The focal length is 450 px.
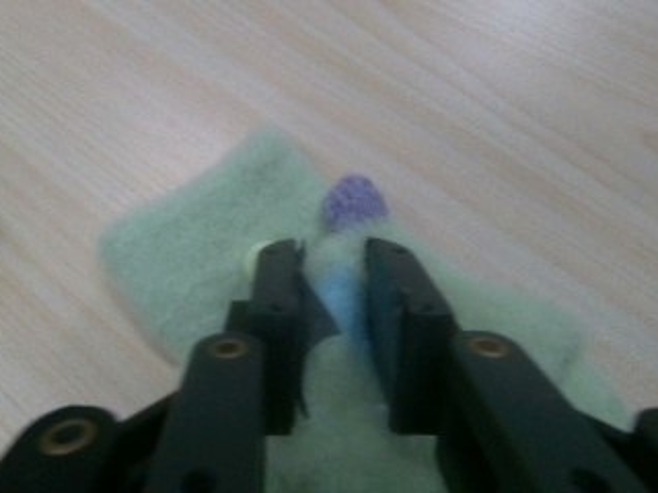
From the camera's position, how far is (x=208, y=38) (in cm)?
14.8

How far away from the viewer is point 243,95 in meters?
0.141

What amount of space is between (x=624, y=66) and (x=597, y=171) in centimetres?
4.0

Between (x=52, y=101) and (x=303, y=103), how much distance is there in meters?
0.083

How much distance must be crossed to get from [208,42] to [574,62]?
118mm

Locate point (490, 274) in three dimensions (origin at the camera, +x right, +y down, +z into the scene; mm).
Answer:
(42, 7, 121)

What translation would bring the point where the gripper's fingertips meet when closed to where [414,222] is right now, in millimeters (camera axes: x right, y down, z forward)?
(25, -13, 14)

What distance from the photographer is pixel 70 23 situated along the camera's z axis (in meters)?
0.150

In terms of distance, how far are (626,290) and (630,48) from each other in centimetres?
8.0

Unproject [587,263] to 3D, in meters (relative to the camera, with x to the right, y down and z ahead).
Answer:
(0.067, 0.005, 0.124)

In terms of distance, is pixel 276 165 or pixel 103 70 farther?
pixel 103 70

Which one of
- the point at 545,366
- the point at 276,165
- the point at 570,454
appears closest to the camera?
the point at 570,454

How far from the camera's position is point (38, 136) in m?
0.134

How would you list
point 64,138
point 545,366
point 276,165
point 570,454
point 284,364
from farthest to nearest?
point 64,138 → point 276,165 → point 545,366 → point 284,364 → point 570,454

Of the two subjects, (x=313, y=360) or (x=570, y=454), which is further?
(x=313, y=360)

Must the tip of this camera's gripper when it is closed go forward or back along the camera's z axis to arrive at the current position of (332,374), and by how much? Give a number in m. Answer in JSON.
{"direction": "back", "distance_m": 0.025}

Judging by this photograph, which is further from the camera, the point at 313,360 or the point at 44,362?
the point at 44,362

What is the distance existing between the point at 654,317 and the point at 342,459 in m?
0.089

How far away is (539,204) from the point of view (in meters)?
0.129

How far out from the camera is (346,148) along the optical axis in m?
0.135

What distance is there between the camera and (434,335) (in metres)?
0.072

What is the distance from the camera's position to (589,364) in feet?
0.355

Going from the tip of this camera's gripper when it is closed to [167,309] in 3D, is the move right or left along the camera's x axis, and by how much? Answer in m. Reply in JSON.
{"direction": "left", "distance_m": 0.033}

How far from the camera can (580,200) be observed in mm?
130

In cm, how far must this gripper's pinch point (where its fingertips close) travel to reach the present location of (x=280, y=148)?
4.3

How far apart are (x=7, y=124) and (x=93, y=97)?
0.096ft

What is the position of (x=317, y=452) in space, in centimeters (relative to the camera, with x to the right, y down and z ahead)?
(-0.2, 3.9, 8.5)
